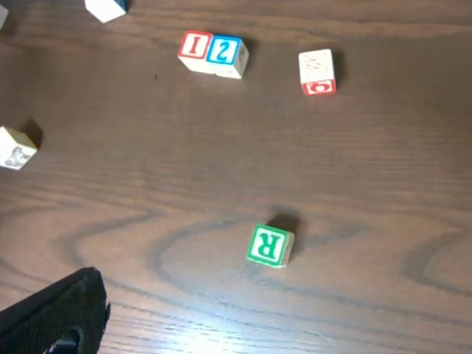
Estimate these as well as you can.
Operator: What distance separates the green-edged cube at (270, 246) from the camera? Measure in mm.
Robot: 312 mm
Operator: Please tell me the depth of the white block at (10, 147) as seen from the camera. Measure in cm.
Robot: 38.9 cm
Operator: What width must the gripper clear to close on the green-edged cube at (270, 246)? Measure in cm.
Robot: 3.2 cm
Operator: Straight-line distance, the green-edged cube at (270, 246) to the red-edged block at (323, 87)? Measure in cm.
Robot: 14.9 cm
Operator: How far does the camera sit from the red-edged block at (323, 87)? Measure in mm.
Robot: 351 mm
